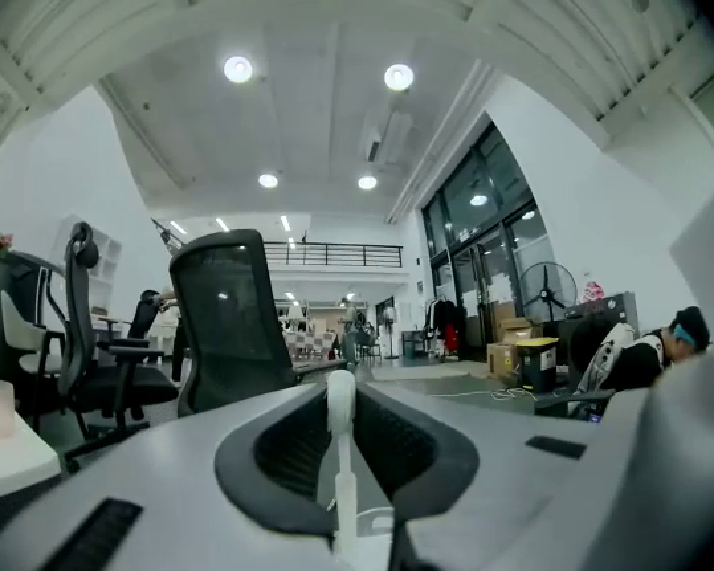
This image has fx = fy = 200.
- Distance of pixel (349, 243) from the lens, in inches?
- Looks like 266.8 inches.
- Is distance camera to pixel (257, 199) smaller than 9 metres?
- Yes
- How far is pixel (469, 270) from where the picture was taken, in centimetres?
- That's 422.7 centimetres.
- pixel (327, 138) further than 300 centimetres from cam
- Yes
